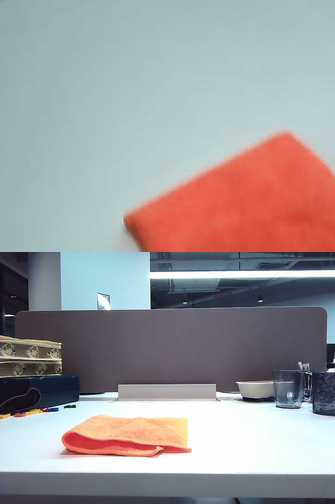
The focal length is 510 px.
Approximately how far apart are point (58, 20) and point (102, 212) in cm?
25.9

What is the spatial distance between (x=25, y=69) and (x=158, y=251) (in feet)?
0.879

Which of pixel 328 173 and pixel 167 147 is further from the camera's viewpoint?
pixel 167 147

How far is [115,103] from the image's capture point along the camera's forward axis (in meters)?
0.499

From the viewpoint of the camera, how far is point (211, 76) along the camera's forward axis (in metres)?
0.509

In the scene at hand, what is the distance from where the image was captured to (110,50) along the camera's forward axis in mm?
549

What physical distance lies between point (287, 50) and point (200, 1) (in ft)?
0.402

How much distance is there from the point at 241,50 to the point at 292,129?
11.6cm

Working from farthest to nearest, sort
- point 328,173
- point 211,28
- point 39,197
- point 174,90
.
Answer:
point 211,28 > point 174,90 > point 39,197 > point 328,173

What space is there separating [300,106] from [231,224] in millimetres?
154

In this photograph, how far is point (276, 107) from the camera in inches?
18.70

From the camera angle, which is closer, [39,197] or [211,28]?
[39,197]

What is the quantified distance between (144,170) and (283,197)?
125mm

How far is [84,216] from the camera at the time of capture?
419mm

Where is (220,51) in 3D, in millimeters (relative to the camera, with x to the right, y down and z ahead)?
(54, -76, 531)

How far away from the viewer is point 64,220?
0.419m

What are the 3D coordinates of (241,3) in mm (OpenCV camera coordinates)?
(83, -135, 579)

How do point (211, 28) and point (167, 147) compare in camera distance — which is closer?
point (167, 147)

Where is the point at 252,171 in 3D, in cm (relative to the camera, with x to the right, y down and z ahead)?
(6.9, 3.7, 40.8)

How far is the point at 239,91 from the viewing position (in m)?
0.493

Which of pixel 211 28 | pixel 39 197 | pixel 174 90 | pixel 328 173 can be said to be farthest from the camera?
pixel 211 28

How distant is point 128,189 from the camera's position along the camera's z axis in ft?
1.419

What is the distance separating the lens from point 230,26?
21.90 inches
